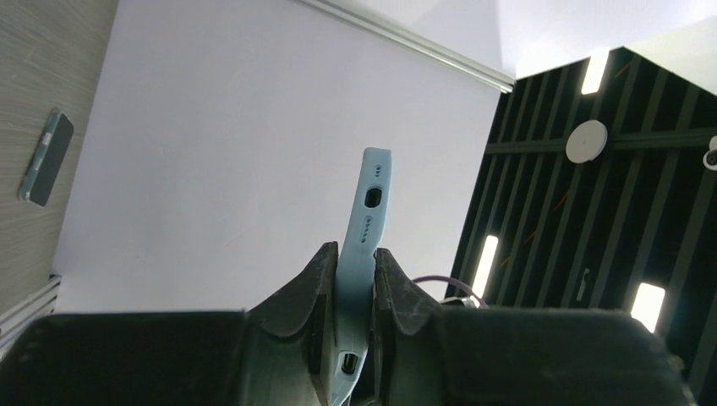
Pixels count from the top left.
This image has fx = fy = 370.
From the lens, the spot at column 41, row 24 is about 48.3 centimetres away.
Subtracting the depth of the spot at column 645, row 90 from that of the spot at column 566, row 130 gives 35.8 centimetres.
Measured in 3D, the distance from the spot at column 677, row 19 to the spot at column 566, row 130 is 178.0 centimetres.
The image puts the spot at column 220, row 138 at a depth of 80.9 centimetres.
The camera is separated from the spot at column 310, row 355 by 6.3 centimetres.
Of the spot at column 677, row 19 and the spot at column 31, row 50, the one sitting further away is the spot at column 677, row 19.
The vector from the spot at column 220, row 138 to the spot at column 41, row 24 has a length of 35.9 centimetres.
